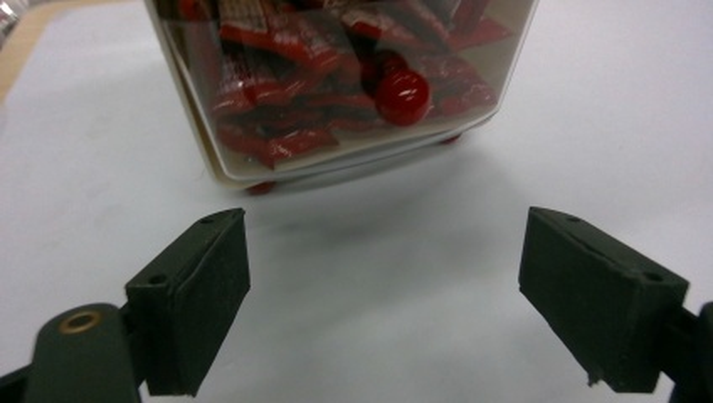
> Depth of the point at (x=318, y=350) from the viewer?
Roughly 11.8 cm.
> How far is the point at (x=439, y=329) from where the picture was taken?
Its depth is about 12.2 cm.
> Straight-line distance, the point at (x=577, y=267) to the point at (x=439, y=329)?
Looks like 5.9 cm.
> What is the depth value of the point at (x=49, y=73)?
The camera is 22.5 cm from the point at (x=49, y=73).
